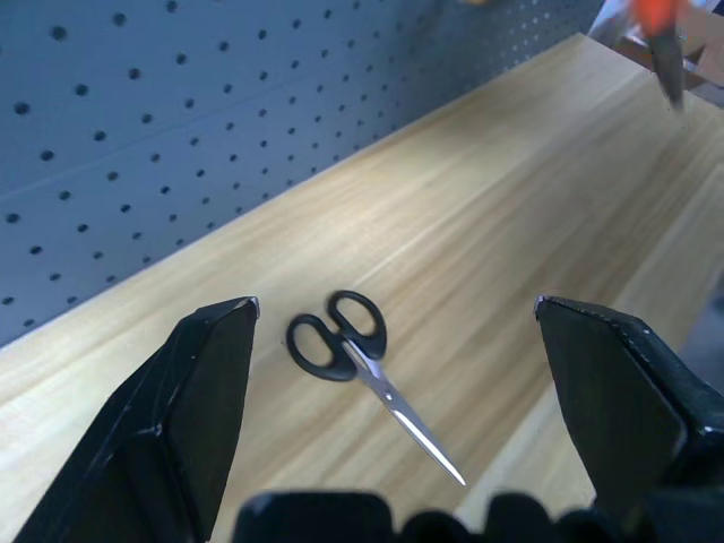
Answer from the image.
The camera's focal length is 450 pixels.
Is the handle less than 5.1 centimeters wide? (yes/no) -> Yes.
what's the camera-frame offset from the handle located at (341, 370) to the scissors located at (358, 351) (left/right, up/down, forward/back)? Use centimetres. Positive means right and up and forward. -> (+1.0, +0.9, +1.4)
